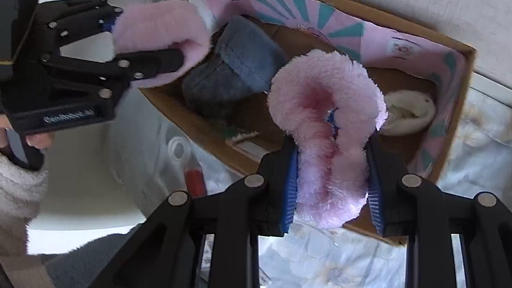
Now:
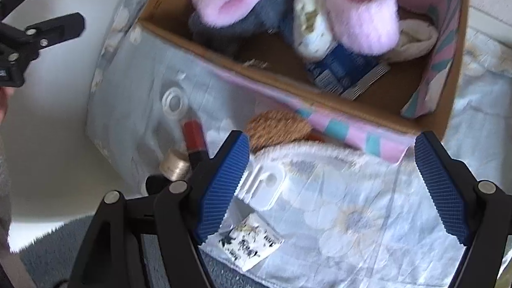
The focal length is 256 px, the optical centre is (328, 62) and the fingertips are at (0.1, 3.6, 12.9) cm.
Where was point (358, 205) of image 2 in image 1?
[339, 263]
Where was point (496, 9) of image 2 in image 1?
[508, 78]
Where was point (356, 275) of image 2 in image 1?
out of view
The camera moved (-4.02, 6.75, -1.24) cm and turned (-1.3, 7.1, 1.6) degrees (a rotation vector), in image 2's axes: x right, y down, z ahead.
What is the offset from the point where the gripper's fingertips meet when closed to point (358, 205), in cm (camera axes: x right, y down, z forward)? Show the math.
In image 1: (339, 263)
Lens distortion: too large to triangulate
Depth ≈ 23.6 cm
Right of the camera ≈ 3.2 cm
Down from the camera ≈ 14.9 cm
From the fingertips = (right, down, depth) − fingertips = (3.2, 14.9, 23.6) − (0.1, 3.6, 12.9) = (3.1, 11.3, 10.7) cm
Would closing now pinch that exact spot? no
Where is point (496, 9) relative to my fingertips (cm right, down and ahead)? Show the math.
In image 1: (508, 78)
Lens distortion: too large to triangulate
Depth ≈ 24.7 cm
Right of the camera ≈ 19.7 cm
Down from the camera ≈ -6.3 cm
From the fingertips = (right, down, depth) − fingertips = (19.7, -6.3, 24.7) − (0.1, 3.6, 12.9) = (19.6, -9.9, 11.8) cm
Would closing now pinch that exact spot? no
